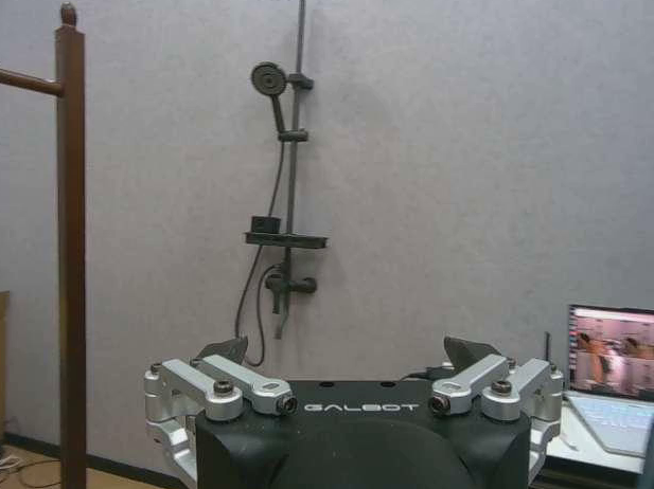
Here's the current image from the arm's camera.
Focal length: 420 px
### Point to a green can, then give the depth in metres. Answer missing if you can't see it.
missing

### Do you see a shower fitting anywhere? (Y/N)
Y

